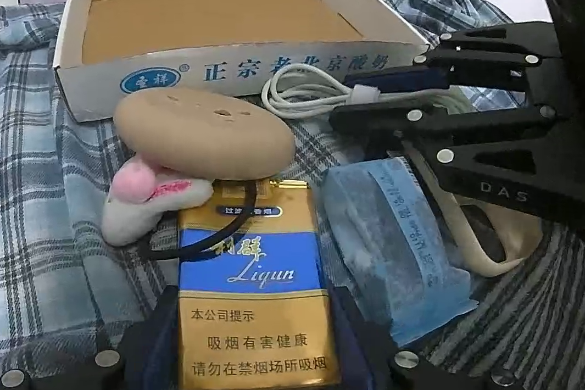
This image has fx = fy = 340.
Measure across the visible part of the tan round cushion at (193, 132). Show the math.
True span ≈ 7.5 cm
Edge pixels: (114, 116), (294, 153)
Apparent span = √((294 - 114)² + (153 - 116)²) = 184 px
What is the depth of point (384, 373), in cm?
7.1
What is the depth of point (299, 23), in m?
0.262
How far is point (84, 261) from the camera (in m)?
0.115
